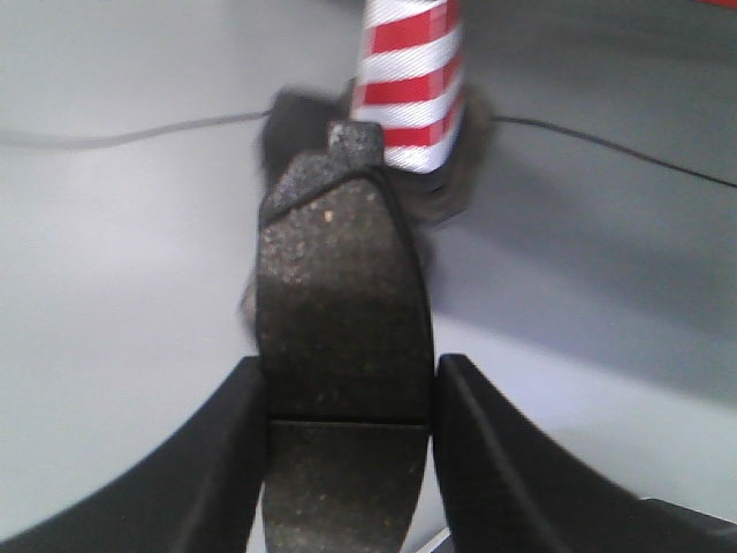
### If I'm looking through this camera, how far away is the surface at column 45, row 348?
Around 123.8 centimetres.

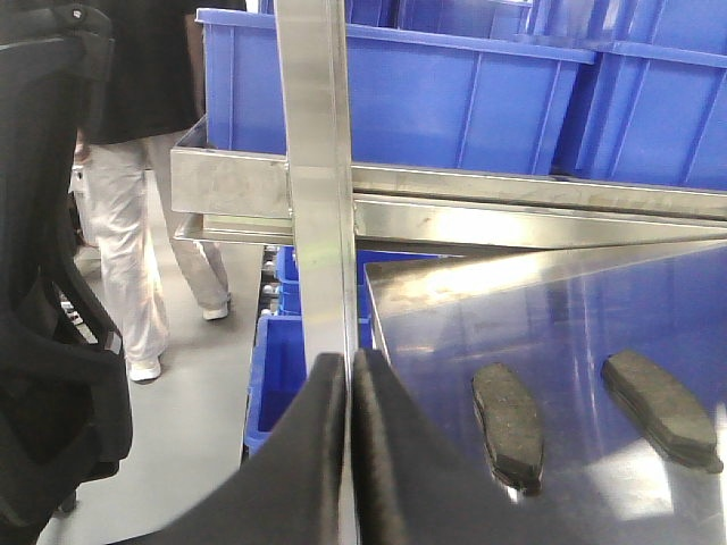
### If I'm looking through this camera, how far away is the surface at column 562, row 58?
Around 64.7 centimetres.

